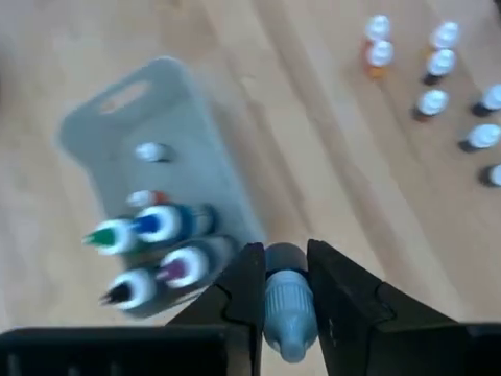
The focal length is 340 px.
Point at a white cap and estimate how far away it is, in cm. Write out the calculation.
Location: (444, 37)
Edges: (444, 22), (444, 48)
Span in the image = 48 - 22 = 26 px
Real span ≈ 2.0 cm
Depth = focal length * real span / span in the image = 340 * 2.0 / 26 = 26.2 cm
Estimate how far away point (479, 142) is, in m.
0.262
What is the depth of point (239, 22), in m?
0.350
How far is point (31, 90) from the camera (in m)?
0.414
